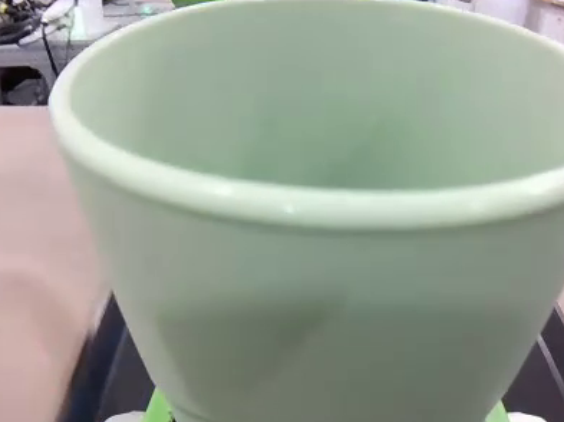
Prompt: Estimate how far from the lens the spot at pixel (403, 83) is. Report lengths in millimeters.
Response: ~110 mm

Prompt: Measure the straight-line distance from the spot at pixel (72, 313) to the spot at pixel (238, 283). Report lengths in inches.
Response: ~10.2 in

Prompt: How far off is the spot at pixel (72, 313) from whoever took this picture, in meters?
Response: ~0.276 m

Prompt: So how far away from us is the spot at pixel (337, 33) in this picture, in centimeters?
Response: ~10.9 cm

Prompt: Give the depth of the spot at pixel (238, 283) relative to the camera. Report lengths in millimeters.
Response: ~51 mm

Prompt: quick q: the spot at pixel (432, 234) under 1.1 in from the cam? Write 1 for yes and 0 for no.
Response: 0

